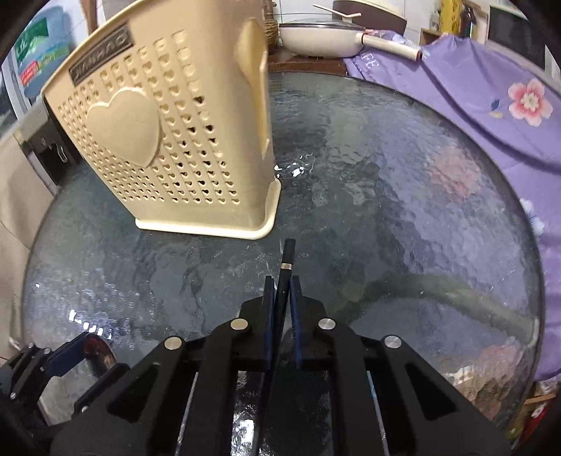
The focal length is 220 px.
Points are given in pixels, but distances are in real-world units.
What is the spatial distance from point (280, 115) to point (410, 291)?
0.866 feet

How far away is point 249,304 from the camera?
3.71 inches

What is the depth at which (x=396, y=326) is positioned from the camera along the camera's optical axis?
0.111m

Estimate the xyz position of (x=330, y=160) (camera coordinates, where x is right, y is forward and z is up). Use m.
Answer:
(0.051, 0.204, 0.066)

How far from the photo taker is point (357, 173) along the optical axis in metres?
0.190

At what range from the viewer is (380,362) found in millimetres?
60

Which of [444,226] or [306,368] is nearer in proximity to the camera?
[306,368]

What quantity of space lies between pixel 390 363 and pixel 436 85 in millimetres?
670

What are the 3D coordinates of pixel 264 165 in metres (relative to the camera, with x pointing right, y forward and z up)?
(-0.010, 0.128, 0.037)

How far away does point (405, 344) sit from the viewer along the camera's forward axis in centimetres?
6.1

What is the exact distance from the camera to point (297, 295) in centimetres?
10.1

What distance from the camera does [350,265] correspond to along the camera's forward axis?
0.458ft

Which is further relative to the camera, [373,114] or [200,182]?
[373,114]

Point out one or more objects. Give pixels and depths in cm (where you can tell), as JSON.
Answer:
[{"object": "purple floral cloth", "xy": [491, 91]}, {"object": "black chopstick", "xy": [286, 267], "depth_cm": 12.6}]

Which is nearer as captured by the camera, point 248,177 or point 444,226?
point 248,177

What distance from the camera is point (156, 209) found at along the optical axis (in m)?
0.148

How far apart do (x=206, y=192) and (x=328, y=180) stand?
110 millimetres

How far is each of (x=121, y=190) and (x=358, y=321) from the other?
0.192m
